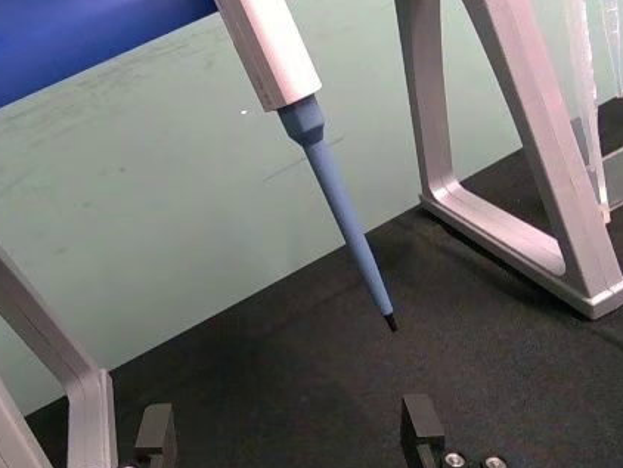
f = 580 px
> The spot at pixel x=269, y=183 vs the spot at pixel x=118, y=71: is the first one nearer the camera?
[a] Yes
[b] No
b
> How far into the scene is the spot at pixel x=245, y=111, counting from the camera?
[a] 105 cm
[b] 69 cm
b
> Camera distance of the spot at pixel x=47, y=288?
[a] 24 cm
[b] 48 cm
[c] 68 cm
[d] 34 cm
c
> From where this photo was taken, how far away is the spot at pixel x=179, y=281?
[a] 105 cm
[b] 74 cm
b
> Please determine how far apart the spot at pixel x=269, y=183 and the spot at pixel x=118, y=71 are.
[a] 91 cm
[b] 23 cm
[c] 46 cm
[d] 181 cm
b
